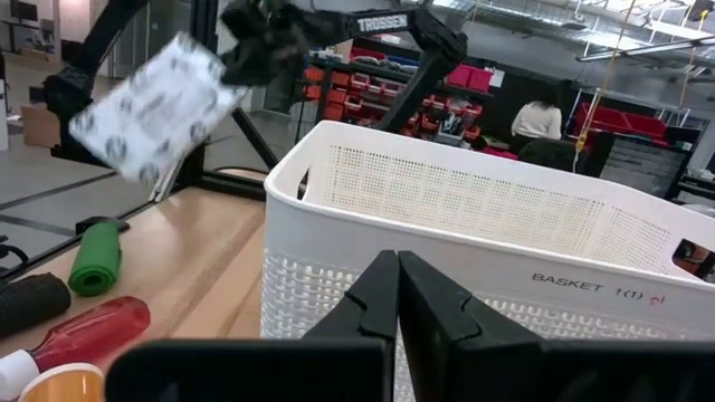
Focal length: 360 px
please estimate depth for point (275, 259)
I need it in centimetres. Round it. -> 15 centimetres
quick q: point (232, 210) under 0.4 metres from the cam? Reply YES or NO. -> NO
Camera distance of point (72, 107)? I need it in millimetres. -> 673 millimetres
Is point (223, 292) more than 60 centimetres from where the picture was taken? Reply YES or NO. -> NO
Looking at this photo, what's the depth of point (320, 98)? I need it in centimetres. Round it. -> 236 centimetres
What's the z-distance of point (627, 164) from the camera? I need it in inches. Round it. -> 82 inches
